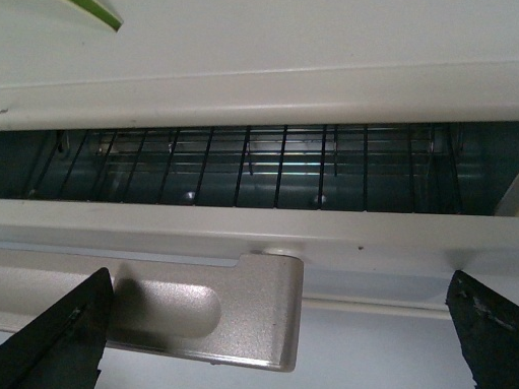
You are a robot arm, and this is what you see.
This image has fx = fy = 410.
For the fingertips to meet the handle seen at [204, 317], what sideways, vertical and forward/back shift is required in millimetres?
left 16 mm, down 2 mm, back 8 mm

